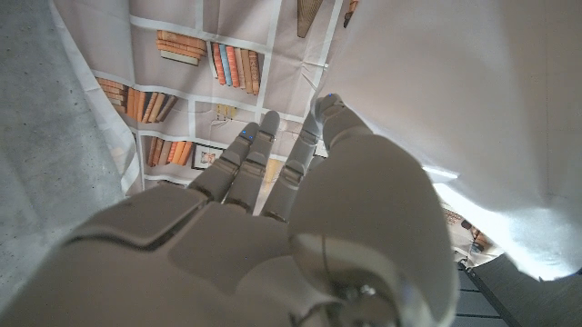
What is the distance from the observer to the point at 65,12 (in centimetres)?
48.4

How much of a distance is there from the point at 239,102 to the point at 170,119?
23.0cm

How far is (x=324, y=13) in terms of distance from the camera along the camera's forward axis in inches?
20.44

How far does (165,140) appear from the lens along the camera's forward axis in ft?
2.221

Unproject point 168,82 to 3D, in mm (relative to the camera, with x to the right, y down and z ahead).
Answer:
(-365, -238, 588)

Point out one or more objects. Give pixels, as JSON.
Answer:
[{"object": "cling", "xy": [455, 100]}]

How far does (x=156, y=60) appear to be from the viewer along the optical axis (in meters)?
0.558

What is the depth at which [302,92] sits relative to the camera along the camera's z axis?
1.997 feet

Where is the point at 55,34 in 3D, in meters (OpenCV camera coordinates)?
(-0.581, -0.307, 0.492)

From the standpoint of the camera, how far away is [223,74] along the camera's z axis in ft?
1.912

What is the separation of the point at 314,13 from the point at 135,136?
64.6 centimetres

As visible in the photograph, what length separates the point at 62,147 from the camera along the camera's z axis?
57.3 cm

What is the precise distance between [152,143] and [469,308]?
2355mm

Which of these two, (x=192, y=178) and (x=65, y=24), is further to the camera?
(x=192, y=178)

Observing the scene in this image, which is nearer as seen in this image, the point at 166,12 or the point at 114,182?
the point at 166,12

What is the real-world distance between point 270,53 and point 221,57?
13.6 centimetres

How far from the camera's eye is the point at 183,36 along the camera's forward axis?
0.536 meters

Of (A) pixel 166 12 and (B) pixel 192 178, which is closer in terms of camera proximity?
(A) pixel 166 12
